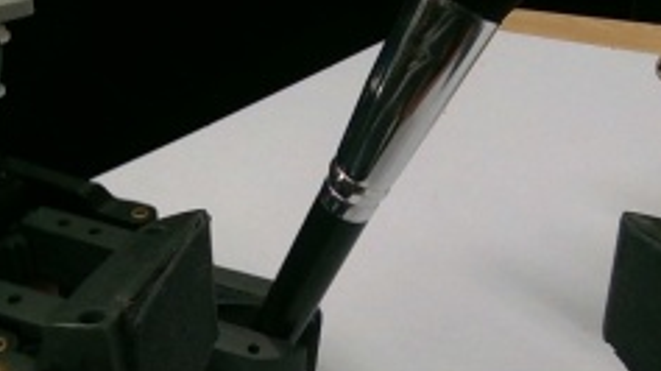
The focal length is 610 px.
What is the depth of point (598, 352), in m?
0.223
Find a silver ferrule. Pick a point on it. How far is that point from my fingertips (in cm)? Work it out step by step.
Where the fingertips would meet: pixel (406, 264), depth ~ 11.2 cm
Silver ferrule: pixel (439, 37), depth ~ 9.8 cm
Ahead = object depth - fingertip depth = 9.8 - 11.2 = -1.4 cm
Right of the fingertips ~ 0.4 cm
Down from the fingertips ~ -3.7 cm
Distance = sqrt(ahead**2 + right**2 + down**2) = sqrt((-1.4)**2 + 0.4**2 + (-3.7)**2) = 4.0 cm
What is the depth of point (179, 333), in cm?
8.7
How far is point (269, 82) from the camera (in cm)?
123.3
